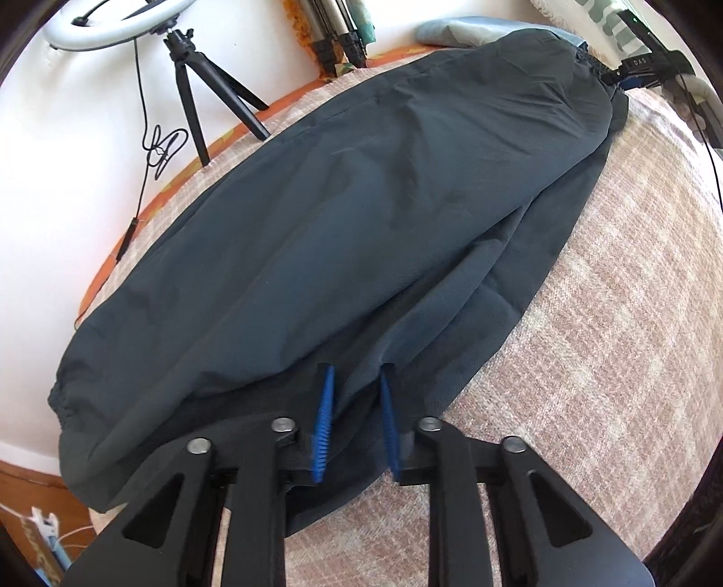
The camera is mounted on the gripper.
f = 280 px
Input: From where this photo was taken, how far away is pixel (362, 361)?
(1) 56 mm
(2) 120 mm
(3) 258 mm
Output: 2
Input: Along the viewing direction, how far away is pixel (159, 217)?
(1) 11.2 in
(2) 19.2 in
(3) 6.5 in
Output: 1
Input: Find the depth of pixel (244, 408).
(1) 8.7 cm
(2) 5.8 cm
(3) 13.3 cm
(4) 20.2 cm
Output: 3
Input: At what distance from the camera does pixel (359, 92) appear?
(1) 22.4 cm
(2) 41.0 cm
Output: 1
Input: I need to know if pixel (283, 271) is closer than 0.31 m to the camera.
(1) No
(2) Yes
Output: 2
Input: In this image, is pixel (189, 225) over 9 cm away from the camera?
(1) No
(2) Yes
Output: 2
